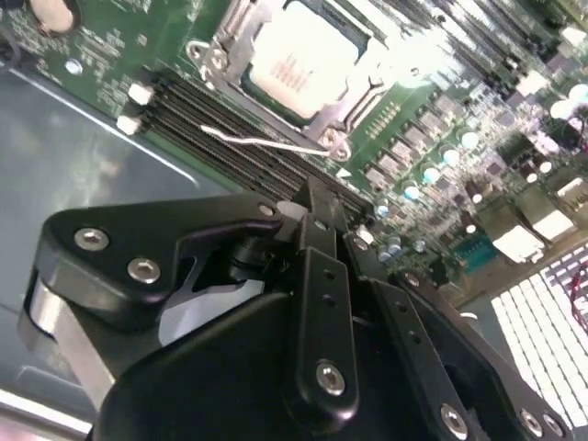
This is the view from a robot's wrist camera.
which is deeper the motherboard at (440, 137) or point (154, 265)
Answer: the motherboard at (440, 137)
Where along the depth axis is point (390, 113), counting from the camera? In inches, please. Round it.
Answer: 8 in
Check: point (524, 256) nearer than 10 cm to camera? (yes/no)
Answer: no
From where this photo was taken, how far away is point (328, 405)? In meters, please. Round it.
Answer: 0.06 m
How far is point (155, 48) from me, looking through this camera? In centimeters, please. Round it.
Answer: 19 cm
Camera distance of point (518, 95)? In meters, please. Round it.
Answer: 0.16 m
